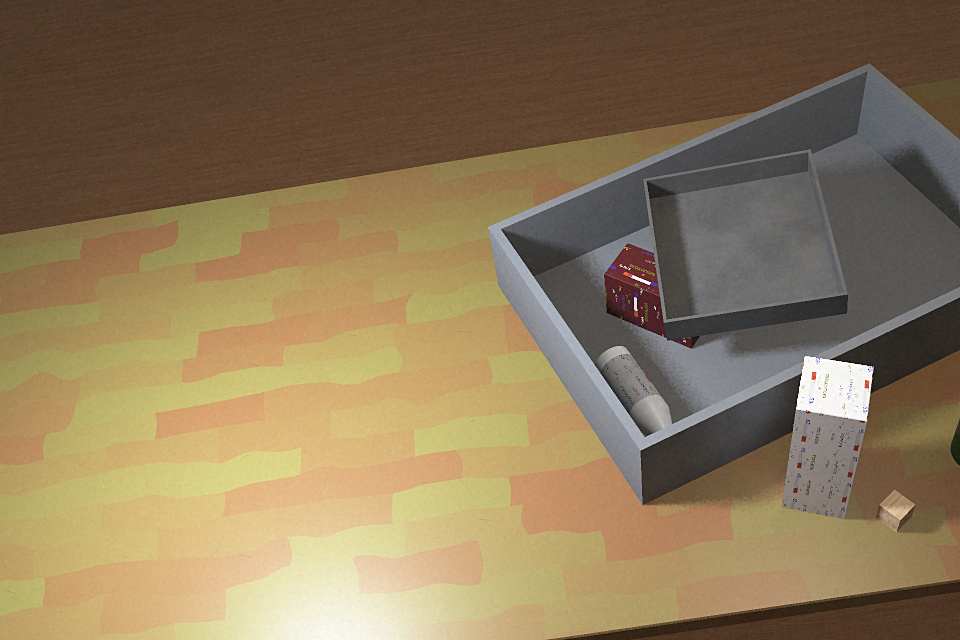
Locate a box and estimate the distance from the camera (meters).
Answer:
(827, 435), 1.189 meters

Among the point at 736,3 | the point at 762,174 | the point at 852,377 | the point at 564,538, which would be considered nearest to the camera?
the point at 852,377

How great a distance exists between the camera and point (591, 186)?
152.7cm

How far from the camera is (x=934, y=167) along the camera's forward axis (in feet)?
5.076

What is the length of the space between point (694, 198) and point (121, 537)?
2.796 feet

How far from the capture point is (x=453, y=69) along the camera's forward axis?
10.360 ft

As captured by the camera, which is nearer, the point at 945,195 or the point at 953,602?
the point at 945,195

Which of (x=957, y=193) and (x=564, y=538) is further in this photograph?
(x=957, y=193)

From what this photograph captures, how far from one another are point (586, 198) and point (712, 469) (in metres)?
0.404

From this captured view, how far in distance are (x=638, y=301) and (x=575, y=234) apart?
15.4cm

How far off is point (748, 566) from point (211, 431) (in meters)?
0.704

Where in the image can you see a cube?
(895, 510)

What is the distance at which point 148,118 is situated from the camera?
3.196m

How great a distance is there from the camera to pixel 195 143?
310.0cm

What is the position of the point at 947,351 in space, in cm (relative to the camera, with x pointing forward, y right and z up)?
(141.8, 58.2, -3.9)

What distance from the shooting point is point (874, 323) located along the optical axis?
4.819 feet

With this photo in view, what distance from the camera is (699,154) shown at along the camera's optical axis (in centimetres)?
156.7

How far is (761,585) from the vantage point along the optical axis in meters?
1.267

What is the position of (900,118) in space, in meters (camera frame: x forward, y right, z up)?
(1.573, 0.581, 0.278)
